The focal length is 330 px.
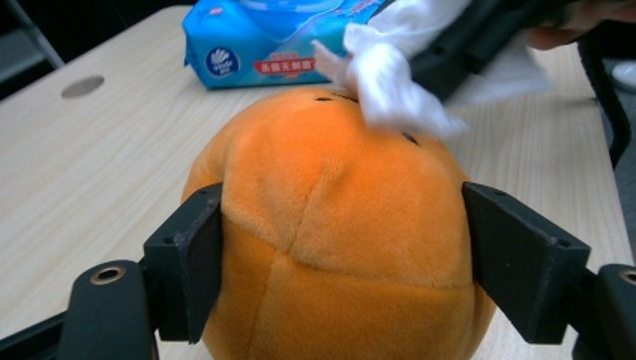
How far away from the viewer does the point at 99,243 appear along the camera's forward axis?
0.22m

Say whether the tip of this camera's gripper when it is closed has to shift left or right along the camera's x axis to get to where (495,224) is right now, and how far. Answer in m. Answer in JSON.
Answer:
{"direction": "right", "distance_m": 0.032}

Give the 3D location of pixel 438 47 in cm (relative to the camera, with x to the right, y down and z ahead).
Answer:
(3.4, -3.7, 9.0)

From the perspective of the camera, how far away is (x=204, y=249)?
7.2 cm

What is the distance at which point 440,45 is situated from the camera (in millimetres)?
90

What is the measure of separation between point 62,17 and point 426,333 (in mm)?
2122

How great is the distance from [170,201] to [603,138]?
0.31 m

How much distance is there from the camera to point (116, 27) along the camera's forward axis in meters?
1.40

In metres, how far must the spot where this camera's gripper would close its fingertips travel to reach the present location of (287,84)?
0.24

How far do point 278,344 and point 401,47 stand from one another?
8.1 centimetres

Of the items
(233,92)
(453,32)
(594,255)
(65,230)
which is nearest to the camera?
(453,32)

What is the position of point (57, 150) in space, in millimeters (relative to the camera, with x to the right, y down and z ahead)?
(-245, -28, 304)

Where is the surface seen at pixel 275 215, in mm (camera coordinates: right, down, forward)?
(-9, 8, 72)

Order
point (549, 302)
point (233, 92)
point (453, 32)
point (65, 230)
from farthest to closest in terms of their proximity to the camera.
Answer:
1. point (233, 92)
2. point (65, 230)
3. point (453, 32)
4. point (549, 302)

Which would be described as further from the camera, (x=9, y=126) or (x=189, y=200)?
(x=9, y=126)

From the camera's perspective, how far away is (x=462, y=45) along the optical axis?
91 mm

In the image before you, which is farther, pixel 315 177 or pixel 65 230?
pixel 65 230

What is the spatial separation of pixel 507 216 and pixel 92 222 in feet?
0.86

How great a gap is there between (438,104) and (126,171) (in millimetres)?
259

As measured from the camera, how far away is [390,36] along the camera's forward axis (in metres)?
0.09

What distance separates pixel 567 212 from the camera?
18.9 cm

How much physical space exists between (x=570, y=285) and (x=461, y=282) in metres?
0.02

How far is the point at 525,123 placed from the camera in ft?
0.80

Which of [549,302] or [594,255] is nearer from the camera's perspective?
[549,302]

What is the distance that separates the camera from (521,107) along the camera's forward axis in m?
0.26

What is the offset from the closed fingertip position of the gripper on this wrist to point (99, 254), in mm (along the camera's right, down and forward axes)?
(-154, 41, 100)

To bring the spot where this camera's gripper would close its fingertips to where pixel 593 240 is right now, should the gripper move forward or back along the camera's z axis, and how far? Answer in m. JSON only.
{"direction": "forward", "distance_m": 0.062}
